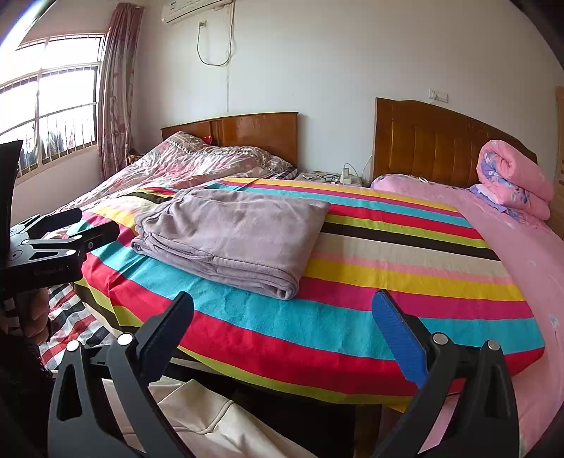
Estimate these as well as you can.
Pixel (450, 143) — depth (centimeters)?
116.1
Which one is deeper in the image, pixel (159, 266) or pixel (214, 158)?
pixel (214, 158)
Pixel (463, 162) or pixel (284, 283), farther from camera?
pixel (463, 162)
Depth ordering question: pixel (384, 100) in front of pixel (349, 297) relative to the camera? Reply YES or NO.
NO
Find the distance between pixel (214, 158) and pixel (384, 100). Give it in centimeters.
136.0
